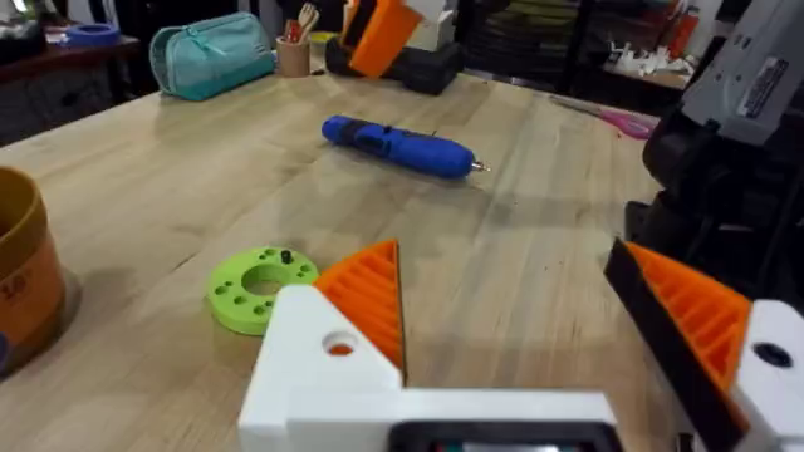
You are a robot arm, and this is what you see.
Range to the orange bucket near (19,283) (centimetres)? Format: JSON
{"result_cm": 27.2}

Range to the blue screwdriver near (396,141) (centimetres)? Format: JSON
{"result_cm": 57.8}

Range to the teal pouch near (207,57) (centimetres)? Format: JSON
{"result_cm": 69.2}

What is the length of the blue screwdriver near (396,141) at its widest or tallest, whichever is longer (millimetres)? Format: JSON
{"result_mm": 222}

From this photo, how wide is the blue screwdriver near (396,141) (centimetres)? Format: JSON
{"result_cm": 4.7}

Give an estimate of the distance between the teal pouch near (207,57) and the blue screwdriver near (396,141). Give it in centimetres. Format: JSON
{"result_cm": 34.2}

